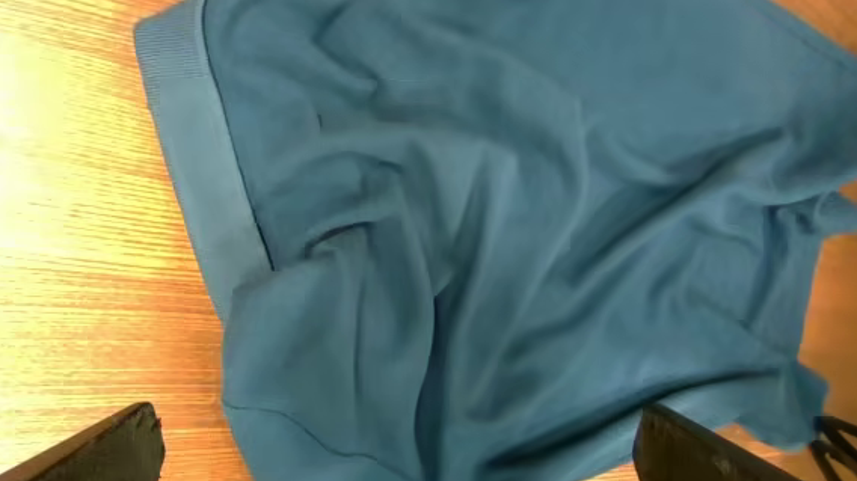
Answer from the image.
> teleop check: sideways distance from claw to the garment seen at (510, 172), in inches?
right: 2.6 inches
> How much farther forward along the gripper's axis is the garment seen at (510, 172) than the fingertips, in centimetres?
approximately 21.6 centimetres
